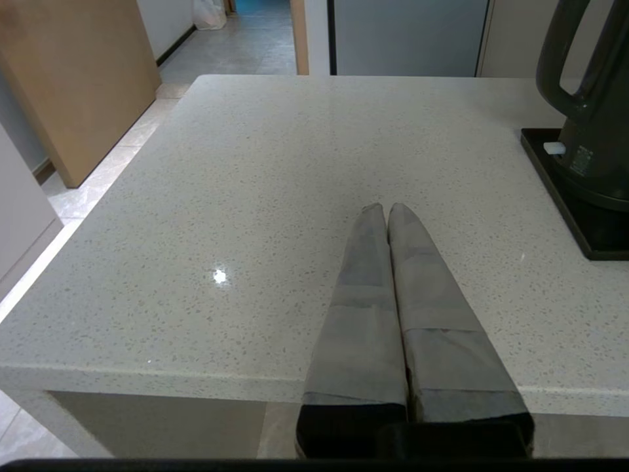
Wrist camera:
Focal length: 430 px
The point at (53, 240) — depth, in millimetres? Number only.

1584

camera to the point at (619, 309) distance pls
(in millimetres) Number only.

348

What is the distance between the camera and the point at (477, 99), in millimetres? Number only.

633

The point at (567, 131) — depth, in millimetres? Number only.

440

Tell me the distance between the camera and the point at (14, 222). (in millimetres) Number only.

1423

